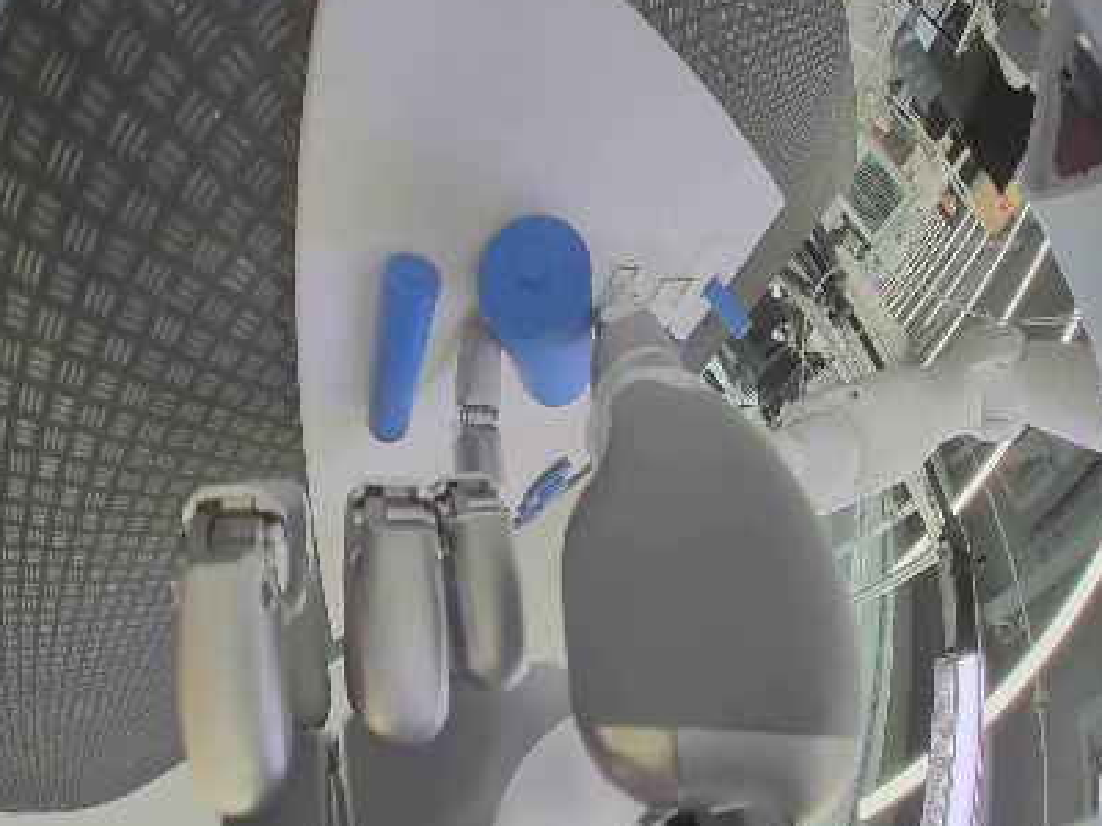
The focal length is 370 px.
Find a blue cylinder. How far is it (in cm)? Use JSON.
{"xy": [409, 284], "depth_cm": 9.1}
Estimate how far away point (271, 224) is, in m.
0.069
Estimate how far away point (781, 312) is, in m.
1.363
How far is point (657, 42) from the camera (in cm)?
9.2
